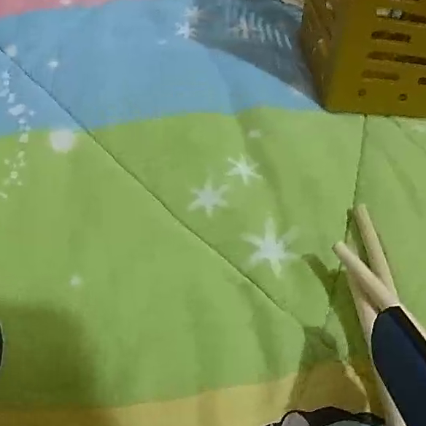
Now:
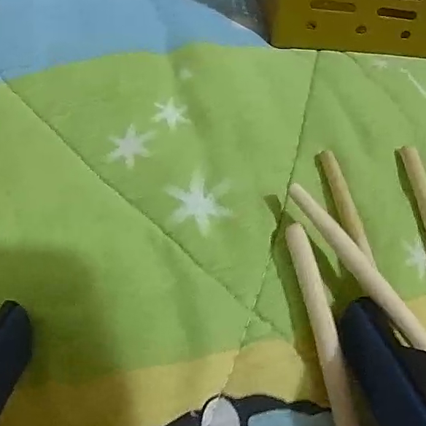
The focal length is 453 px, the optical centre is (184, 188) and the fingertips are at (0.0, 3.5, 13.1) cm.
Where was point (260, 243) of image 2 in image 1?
[324, 282]
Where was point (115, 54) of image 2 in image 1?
[188, 113]
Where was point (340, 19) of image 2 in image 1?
[385, 87]
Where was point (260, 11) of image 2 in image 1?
[312, 77]
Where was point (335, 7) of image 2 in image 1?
[382, 77]
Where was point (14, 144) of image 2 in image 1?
[100, 190]
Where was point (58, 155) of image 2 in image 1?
[143, 202]
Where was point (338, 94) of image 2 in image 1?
[386, 156]
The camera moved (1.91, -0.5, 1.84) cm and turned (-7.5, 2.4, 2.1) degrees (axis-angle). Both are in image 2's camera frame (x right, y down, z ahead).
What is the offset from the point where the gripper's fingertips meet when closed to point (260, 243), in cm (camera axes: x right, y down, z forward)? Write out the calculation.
In image 1: (324, 282)
Lens distortion: too large to triangulate
Depth by eye ≈ 12.7 cm
Right of the camera = (x − centre x) × depth ÷ focal length = (260 − 184) × 12.7 ÷ 453 = 2.1 cm
Down from the camera = (y − centre y) × depth ÷ focal length = (243 − 188) × 12.7 ÷ 453 = 1.5 cm
From the fingertips = (right, down, depth) − fingertips = (2.1, 1.5, 12.7) − (0.0, 3.5, 13.1) = (2.1, -2.0, -0.4) cm
Would closing now pinch that exact spot? no
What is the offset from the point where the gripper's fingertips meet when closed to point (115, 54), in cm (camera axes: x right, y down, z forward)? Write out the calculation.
In image 1: (188, 113)
Lens distortion: small
Without the rotation = (188, 113) rotated by (7.5, -2.4, -2.1) degrees = (165, 51)
Disparity in x = 165 − 115 = 50 px
Pixels from centre = 165 − 184 = -19 px
Depth = (focal length × move right − pixels from centre × move ahead) ÷ disparity = (453 × 1.91 − (-19) × 1.84) ÷ 50 = (865.23 − (-34.96)) ÷ 50 = 900.19 ÷ 50 = 18.0 cm
Right of the camera ≈ -2.9 cm
Down from the camera ≈ -5.6 cm
From the fingertips = (right, down, depth) − fingertips = (-2.9, -5.6, 18.0) − (0.0, 3.5, 13.1) = (-2.9, -9.1, 4.9) cm
Would closing now pinch that exact spot? no
